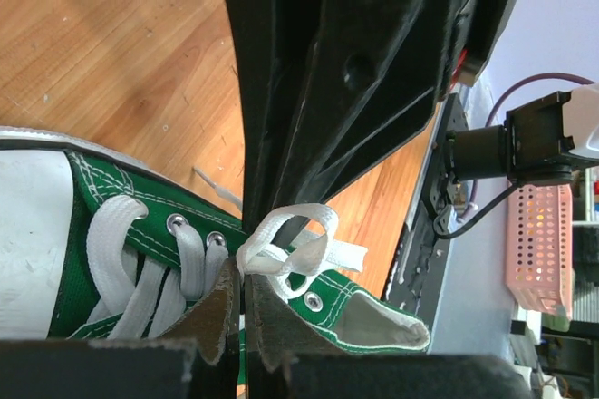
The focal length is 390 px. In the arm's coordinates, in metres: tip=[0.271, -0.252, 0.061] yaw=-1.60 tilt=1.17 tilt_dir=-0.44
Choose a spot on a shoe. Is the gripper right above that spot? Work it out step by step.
Shoe: pixel (30, 239)
Going straight down, the gripper lands at: (243, 267)
Offset right in the image ≈ -0.071 m
Offset up in the image ≈ 0.007 m
Image right, in the arm's axes = (cos(yaw), sin(yaw)) = (cos(-1.60), sin(-1.60)) = (-0.029, -1.000)
Image up, in the arm's axes = (-sin(yaw), cos(yaw)) = (1.000, -0.029)
Move = offset right × image right + offset up × image up = -0.071 × (-0.029, -1.000) + 0.007 × (1.000, -0.029) = (0.009, 0.071) m
Goal = tip + move = (0.271, -0.252) + (0.009, 0.071) = (0.280, -0.181) m
Length of the move = √(0.009² + 0.071²) = 0.072 m
Lined up (within 0.02 m)? 0.072 ≥ 0.02, so no
